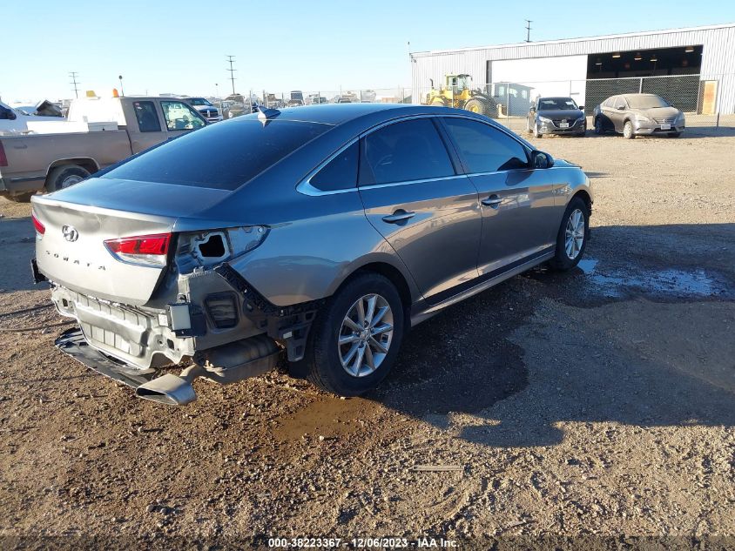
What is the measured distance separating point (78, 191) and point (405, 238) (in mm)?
2003

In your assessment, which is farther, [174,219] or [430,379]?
[430,379]

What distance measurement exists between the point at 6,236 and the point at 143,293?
281 inches

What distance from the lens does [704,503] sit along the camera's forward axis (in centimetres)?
282

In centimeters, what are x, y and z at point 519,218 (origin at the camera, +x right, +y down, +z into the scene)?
(131, -49, 517)

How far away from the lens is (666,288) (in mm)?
5795

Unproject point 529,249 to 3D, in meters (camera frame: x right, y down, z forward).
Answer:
(1.48, -0.24, 5.48)

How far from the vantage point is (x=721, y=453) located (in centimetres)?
320

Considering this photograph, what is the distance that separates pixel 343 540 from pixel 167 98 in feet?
35.2

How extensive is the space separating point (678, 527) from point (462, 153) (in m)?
2.95

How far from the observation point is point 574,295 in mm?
5651

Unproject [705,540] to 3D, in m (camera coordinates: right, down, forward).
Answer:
(1.45, 1.14, 2.58)

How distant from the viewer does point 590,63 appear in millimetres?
44364

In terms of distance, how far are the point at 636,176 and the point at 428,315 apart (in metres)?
10.4

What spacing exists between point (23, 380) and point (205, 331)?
2.00 meters

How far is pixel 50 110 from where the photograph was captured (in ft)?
61.9

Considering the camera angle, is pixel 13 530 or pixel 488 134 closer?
pixel 13 530

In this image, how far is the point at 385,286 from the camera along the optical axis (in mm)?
3793

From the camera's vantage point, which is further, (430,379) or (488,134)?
(488,134)

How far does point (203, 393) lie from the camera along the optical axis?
396cm

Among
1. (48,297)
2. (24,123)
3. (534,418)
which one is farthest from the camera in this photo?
(24,123)

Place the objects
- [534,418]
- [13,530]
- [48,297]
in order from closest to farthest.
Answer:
[13,530] → [534,418] → [48,297]

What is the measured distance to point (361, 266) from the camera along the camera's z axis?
3.64m
